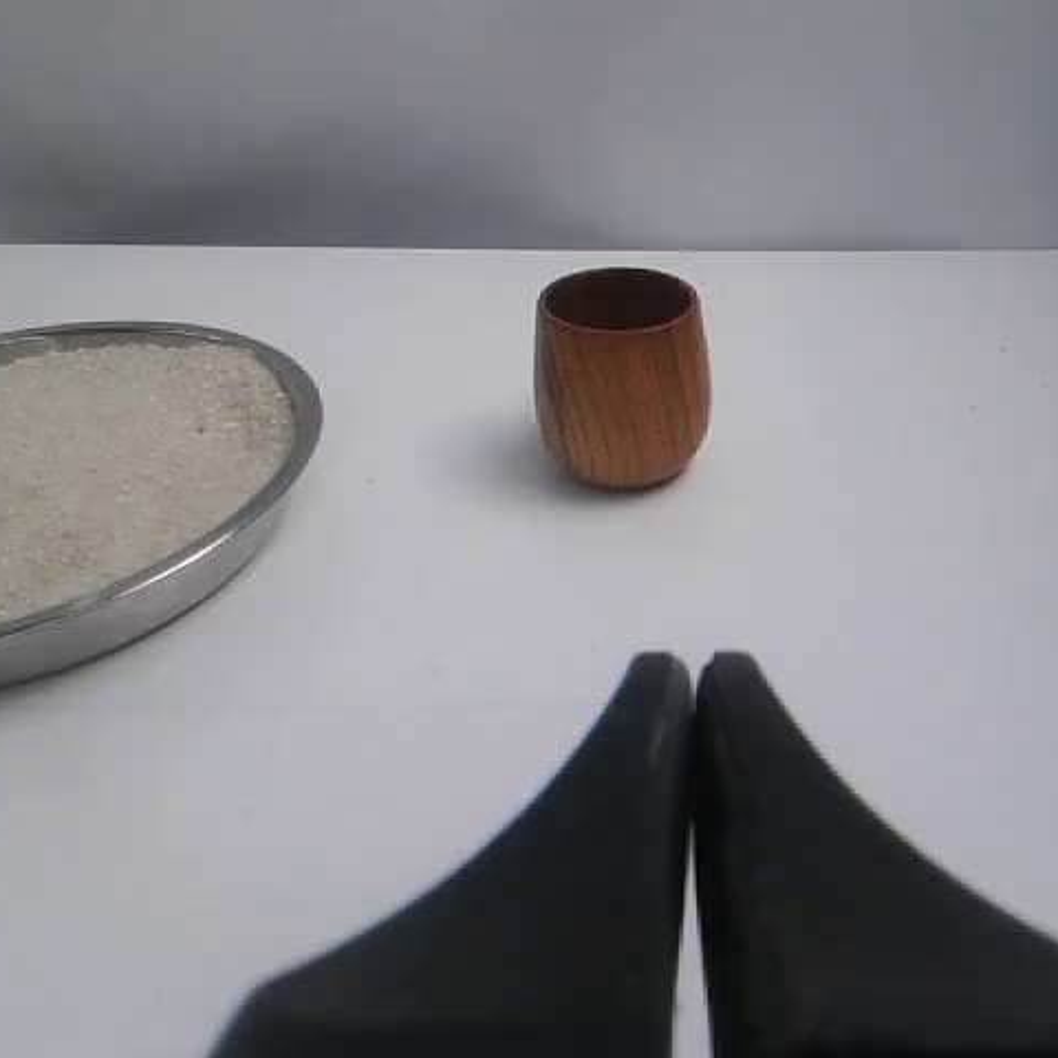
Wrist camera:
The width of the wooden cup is 7.3 centimeters.
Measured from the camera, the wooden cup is 41.7 centimeters away.
